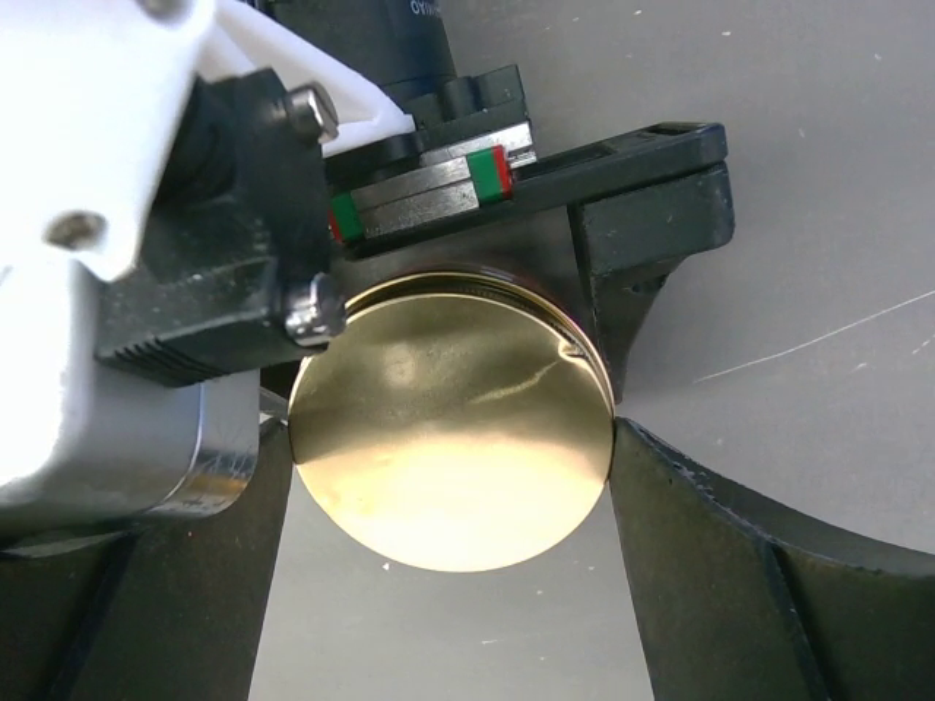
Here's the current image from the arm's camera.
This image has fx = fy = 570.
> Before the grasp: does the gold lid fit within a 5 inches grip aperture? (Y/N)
Y
